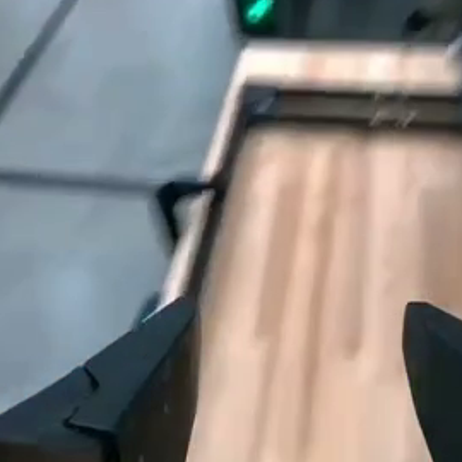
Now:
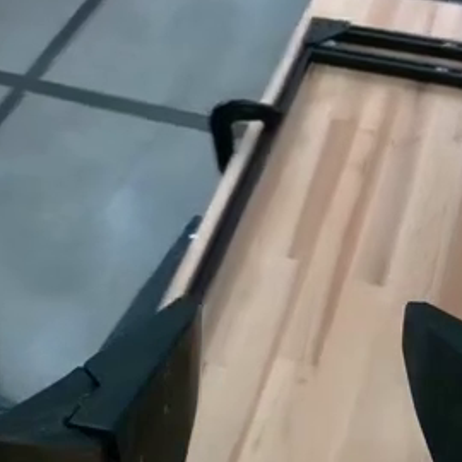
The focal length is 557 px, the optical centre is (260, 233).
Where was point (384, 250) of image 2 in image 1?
[354, 317]
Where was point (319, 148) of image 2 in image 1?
[270, 216]
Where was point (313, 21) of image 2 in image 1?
[246, 86]
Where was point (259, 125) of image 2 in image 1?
[205, 202]
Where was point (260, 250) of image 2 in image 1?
[225, 337]
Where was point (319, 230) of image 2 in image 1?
[283, 305]
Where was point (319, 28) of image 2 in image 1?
[252, 92]
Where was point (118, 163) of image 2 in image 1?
[62, 242]
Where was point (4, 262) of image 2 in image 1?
out of view
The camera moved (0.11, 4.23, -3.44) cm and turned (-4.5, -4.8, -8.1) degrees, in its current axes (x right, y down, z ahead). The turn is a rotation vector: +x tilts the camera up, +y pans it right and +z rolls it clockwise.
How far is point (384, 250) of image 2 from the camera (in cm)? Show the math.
In image 1: (354, 317)
Lens distortion: small
Without the rotation = (354, 317) rotated by (4.5, 4.8, 8.1) degrees = (392, 290)
Shift in y = 290 - 250 = 40 px
Pixels from centre = 290 - 233 = 57 px
Depth = (focal length * move down - pixels from centre * move ahead) / shift = (557 * 4.23 - 57 * (-3.44)) / 40 = (2356.11 - (-196.08)) / 40 = 2552.19 / 40 = 63.8 cm
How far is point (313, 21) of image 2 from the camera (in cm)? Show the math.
In image 1: (246, 86)
Lens distortion: small
Without the rotation = (246, 86) rotated by (4.5, 4.8, 8.1) degrees = (317, 41)
Shift in y = 41 - 21 = 20 px
Pixels from centre = 41 - 233 = -192 px
Depth = (focal length * move down - pixels from centre * move ahead) / shift = (557 * 4.23 - (-192) * (-3.44)) / 20 = (2356.11 - 660.48) / 20 = 1695.63 / 20 = 84.8 cm
